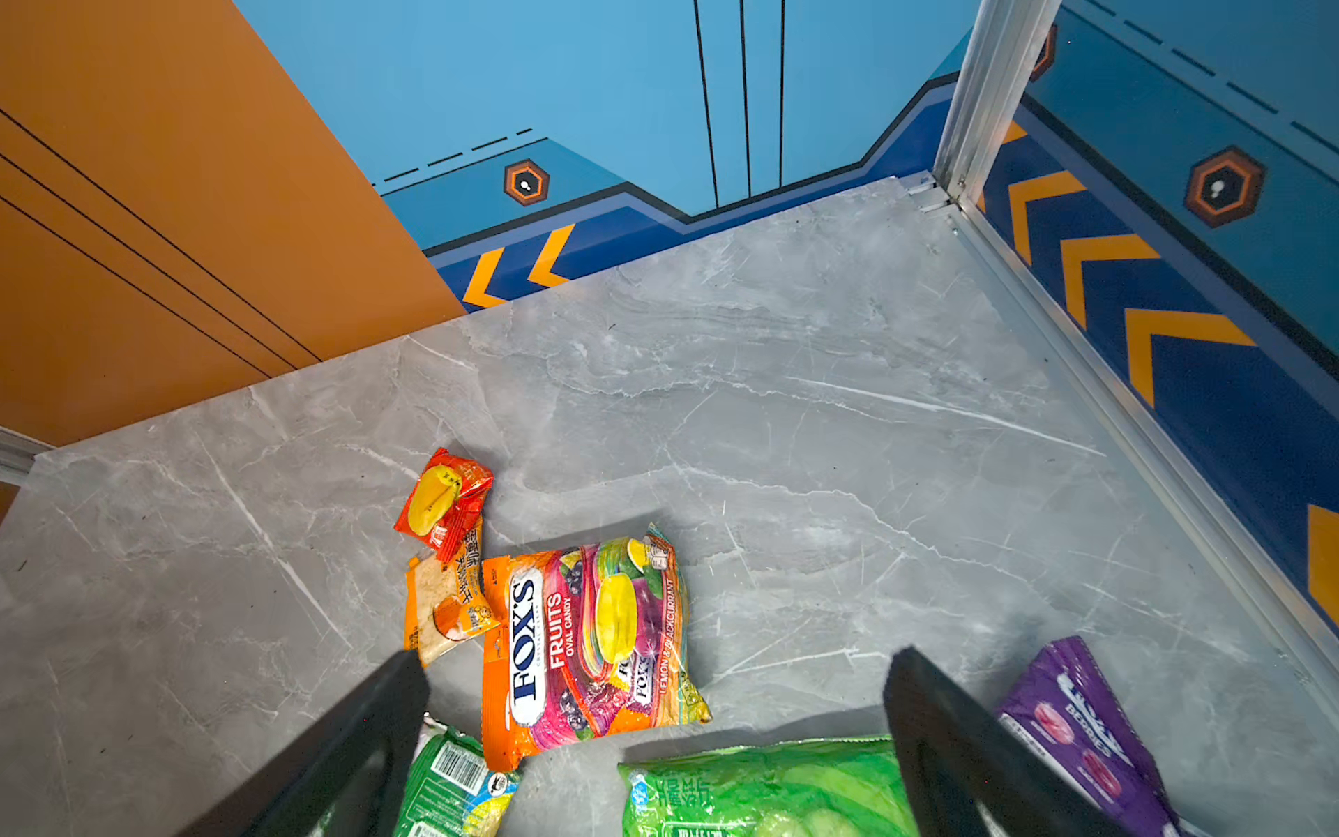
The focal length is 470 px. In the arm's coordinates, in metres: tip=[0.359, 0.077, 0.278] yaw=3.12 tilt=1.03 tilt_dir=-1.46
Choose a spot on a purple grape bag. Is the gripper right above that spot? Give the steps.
Purple grape bag: at (1062, 713)
Going straight down, the gripper lands at: (736, 698)
Error right in the image ≈ 0.175 m
Error up in the image ≈ -0.009 m
Image right, in the arm's axes = (cos(yaw), sin(yaw)) = (cos(3.12), sin(3.12)) = (-1.000, 0.022)
Image up, in the arm's axes = (-sin(yaw), cos(yaw)) = (-0.022, -1.000)
Move = error right × image right + error up × image up = 0.175 × (-1.000, 0.022) + (-0.009) × (-0.022, -1.000) = (-0.175, 0.013) m
Goal = tip + move = (0.359, 0.077) + (-0.175, 0.013) = (0.184, 0.090) m
Length of the move = √((-0.175)² + 0.013²) = 0.175 m
Lined up (within 0.02 m)? 0.175 ≥ 0.02, so no
